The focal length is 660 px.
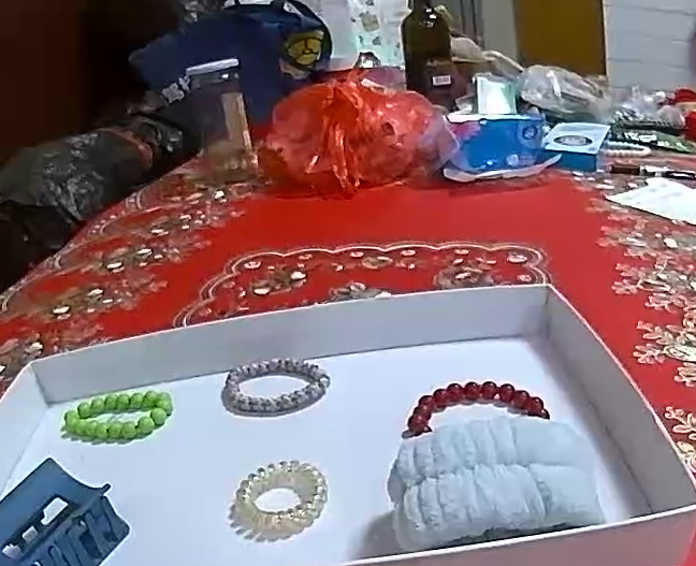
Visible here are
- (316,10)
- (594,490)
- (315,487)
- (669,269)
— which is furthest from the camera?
(316,10)

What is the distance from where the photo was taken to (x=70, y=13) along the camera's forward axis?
1.444 meters

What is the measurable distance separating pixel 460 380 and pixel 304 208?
41.2 centimetres

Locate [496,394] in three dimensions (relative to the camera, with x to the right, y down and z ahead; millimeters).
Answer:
(78, 57, 340)

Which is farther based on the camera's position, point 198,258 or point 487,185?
point 487,185

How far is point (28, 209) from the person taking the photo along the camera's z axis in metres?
0.934

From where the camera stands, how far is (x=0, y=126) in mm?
1236

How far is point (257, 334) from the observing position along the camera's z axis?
0.404 metres

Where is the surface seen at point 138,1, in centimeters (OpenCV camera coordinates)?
(-44.4, -66.3, 134.7)

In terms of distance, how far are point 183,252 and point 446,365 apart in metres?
0.368

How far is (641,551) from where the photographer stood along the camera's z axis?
0.705 ft

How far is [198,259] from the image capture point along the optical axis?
0.636m

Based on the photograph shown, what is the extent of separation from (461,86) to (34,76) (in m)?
0.921

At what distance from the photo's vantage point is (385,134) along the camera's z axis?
2.609ft

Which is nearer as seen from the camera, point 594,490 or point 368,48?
point 594,490

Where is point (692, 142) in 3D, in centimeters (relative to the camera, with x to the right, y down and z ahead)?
(55.3, -27.3, 98.8)

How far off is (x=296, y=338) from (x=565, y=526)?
0.741 ft

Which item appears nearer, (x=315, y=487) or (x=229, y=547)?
(x=229, y=547)

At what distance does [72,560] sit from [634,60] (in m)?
2.904

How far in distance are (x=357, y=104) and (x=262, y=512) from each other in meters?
0.618

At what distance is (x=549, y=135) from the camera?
0.876 m

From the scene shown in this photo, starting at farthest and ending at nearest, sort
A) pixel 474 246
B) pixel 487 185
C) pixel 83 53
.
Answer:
pixel 83 53 > pixel 487 185 > pixel 474 246

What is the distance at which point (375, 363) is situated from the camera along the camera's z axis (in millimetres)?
391
